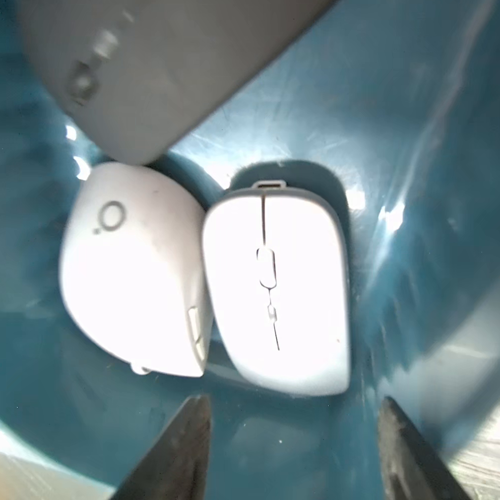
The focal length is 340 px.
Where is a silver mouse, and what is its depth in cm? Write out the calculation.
Pixel: (279, 286)
Edges: (209, 293), (349, 285)
Apparent size = sqrt((349 - 209)**2 + (293 - 285)**2) = 140 px
Physical size ~ 5.5 cm
Distance from the camera = focal length * physical size / apparent size = 340 * 5.5 / 140 = 13.4 cm
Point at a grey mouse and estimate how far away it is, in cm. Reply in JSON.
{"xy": [182, 19], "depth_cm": 8.7}
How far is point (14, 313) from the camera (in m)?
0.136
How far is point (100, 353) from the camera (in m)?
0.174
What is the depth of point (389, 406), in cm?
8.5
